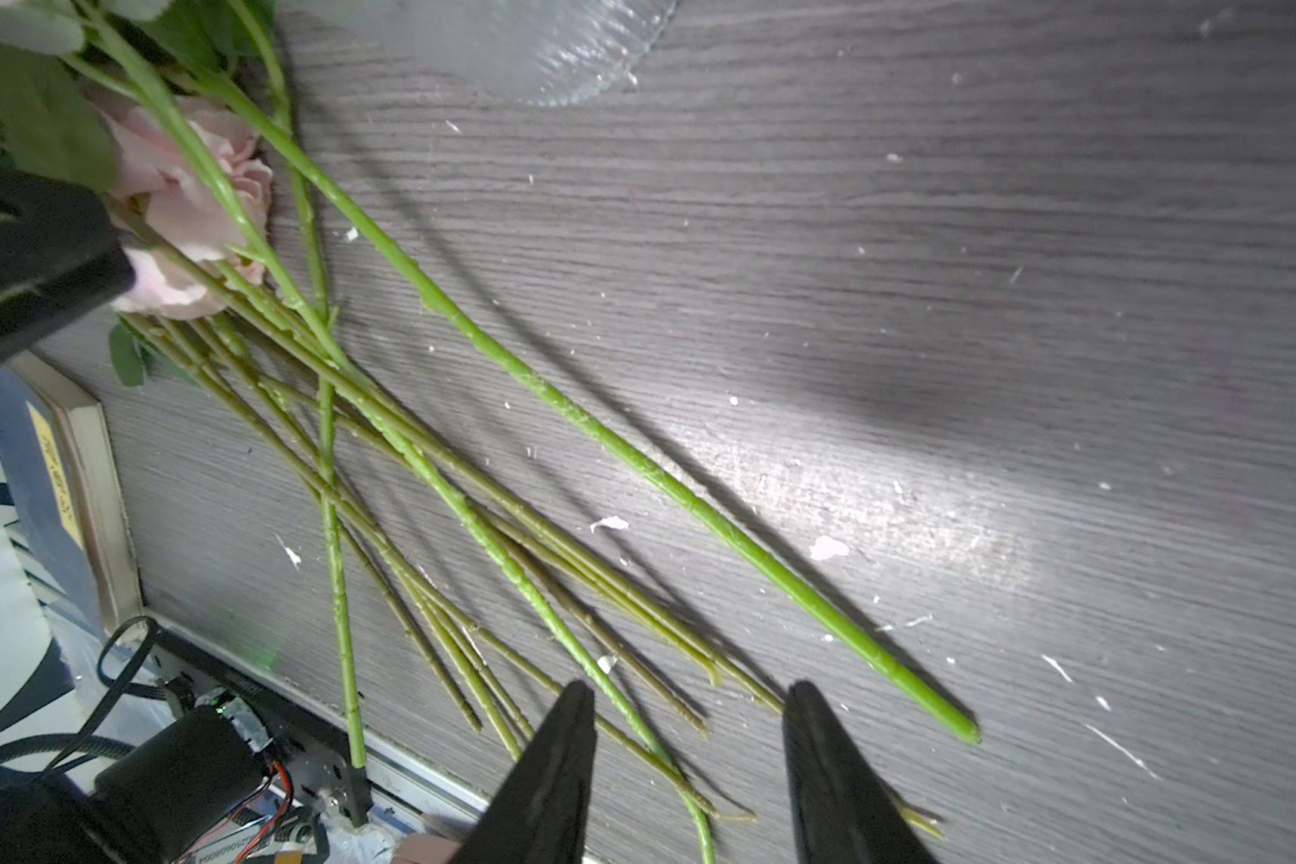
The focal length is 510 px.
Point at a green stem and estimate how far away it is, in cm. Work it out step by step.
Position in the image: (214, 84)
Endpoints: (198, 81), (963, 739)
Apparent span = √((963 − 198)² + (739 − 81)²) = 1009 px
Actual span ≈ 30.6 cm
Distance = focal length × actual span / apparent span = 510 × 30.6 / 1009 = 15.5 cm
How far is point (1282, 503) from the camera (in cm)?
10.7
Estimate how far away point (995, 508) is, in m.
0.129
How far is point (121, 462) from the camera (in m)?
0.311
